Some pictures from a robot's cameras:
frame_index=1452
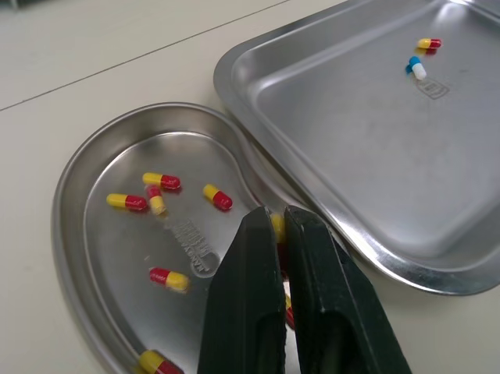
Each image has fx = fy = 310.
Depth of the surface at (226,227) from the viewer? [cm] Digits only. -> 16.8
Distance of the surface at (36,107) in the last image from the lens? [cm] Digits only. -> 21.9
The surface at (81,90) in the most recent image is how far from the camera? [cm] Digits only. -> 22.8
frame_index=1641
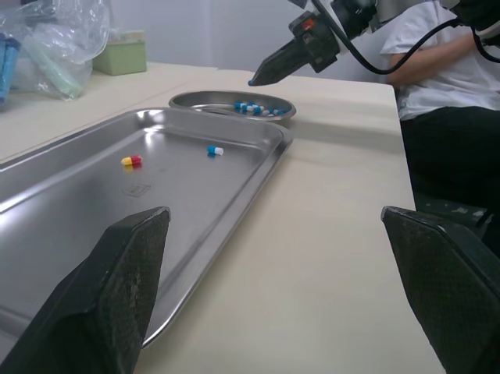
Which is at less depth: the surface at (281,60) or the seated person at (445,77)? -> surface at (281,60)
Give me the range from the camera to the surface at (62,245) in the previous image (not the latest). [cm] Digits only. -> 14.8
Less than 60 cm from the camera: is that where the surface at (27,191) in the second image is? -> yes
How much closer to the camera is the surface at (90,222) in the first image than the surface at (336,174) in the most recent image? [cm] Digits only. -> 13.6
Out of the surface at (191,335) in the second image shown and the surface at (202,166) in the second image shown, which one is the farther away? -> surface at (202,166) in the second image shown
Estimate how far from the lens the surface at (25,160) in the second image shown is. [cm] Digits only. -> 26.6
